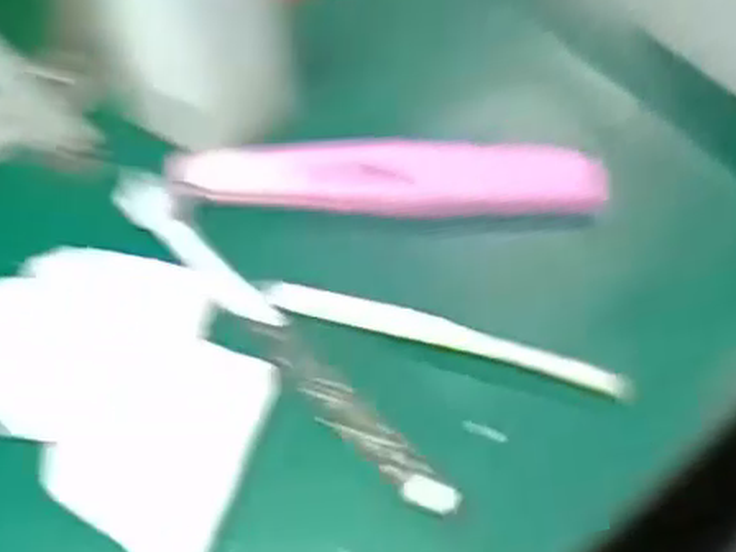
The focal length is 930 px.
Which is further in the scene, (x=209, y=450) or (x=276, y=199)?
(x=276, y=199)

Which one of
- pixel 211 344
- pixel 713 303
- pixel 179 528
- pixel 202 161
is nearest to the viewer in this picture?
pixel 179 528

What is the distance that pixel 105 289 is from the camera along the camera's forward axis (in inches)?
14.42

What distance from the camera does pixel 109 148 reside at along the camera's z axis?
0.408 meters

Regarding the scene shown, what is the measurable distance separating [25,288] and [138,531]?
10.7 centimetres

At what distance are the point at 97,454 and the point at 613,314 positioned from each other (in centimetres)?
27.1

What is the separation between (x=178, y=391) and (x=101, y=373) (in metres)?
0.030

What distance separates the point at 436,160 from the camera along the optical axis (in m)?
0.403

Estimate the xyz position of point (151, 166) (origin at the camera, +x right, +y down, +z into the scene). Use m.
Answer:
(-0.094, -0.047, 0.402)

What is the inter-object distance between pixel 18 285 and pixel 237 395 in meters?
0.097

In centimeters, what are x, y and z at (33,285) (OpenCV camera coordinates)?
(-13.1, 0.4, 36.2)

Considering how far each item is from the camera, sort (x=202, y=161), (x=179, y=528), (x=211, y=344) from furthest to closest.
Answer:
(x=202, y=161)
(x=211, y=344)
(x=179, y=528)

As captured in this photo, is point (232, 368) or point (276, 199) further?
point (276, 199)

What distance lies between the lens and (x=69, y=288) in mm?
363

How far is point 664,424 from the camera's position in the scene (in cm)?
46.1

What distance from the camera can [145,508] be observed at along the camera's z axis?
32.6 cm

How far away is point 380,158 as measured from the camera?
40.3cm

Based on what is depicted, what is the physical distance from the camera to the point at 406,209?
40.7 cm

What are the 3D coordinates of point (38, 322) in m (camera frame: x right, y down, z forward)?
(-0.126, 0.018, 0.352)

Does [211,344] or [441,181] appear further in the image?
[441,181]

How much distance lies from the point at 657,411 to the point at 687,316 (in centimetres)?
5.0

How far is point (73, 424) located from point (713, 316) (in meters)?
0.297

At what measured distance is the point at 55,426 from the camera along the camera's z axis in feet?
1.110
